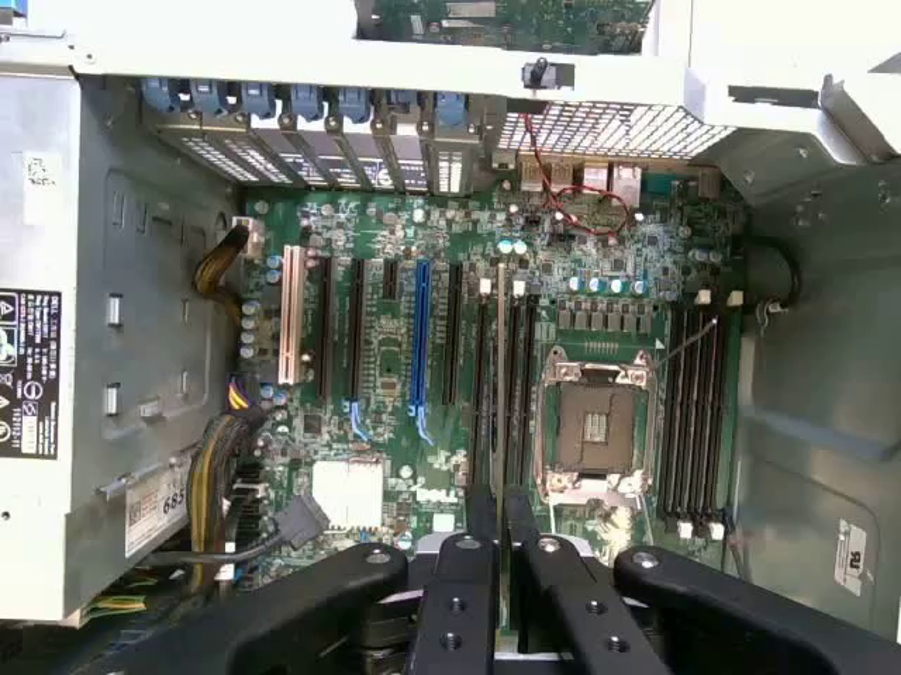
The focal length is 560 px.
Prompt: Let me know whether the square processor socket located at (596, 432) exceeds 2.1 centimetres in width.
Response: yes

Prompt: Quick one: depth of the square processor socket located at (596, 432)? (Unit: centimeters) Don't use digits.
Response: thirty-six centimetres

